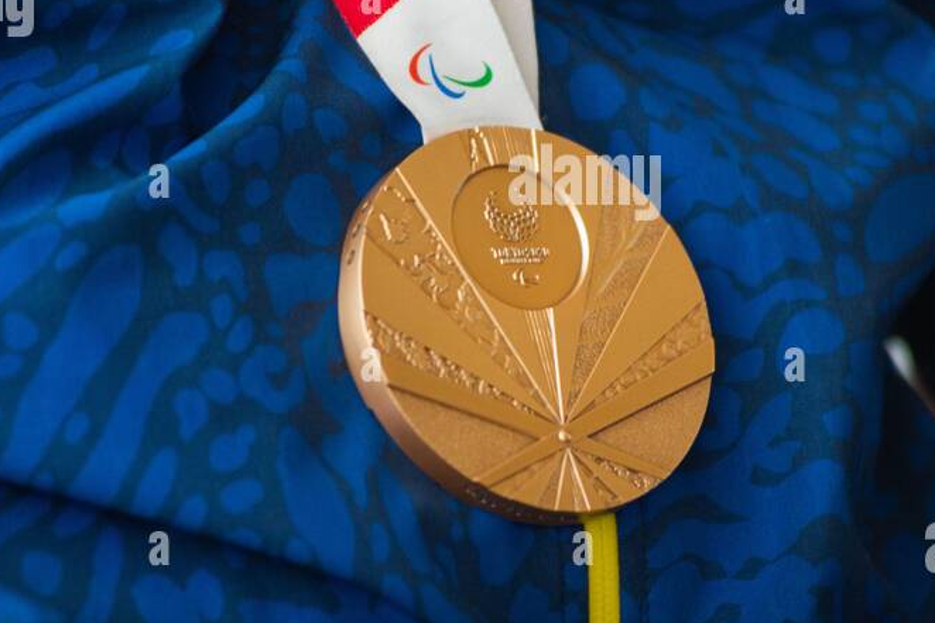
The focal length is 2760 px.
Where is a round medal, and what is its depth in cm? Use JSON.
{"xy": [527, 324], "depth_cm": 58.6}
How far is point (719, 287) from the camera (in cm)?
61.2
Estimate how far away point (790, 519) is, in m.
0.606
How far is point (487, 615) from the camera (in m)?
0.579
